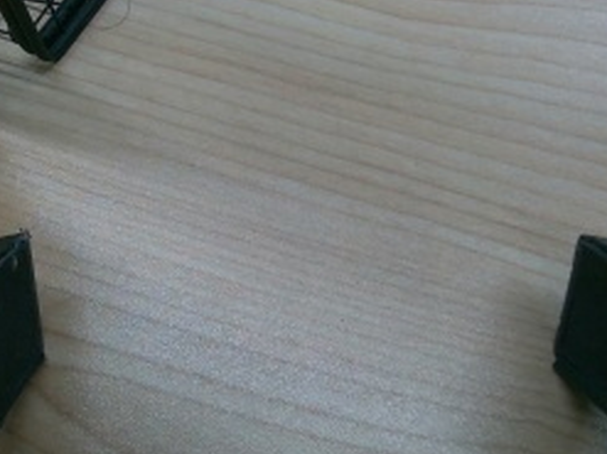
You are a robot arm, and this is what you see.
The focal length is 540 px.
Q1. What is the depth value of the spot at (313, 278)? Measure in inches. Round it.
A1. 4 inches

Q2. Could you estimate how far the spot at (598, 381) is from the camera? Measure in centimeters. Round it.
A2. 8 centimeters

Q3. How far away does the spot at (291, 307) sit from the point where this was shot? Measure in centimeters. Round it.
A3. 10 centimeters

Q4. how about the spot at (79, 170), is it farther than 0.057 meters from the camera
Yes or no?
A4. yes

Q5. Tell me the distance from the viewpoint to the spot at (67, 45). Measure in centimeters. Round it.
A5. 12 centimeters

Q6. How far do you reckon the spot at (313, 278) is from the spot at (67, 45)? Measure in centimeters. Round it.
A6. 8 centimeters

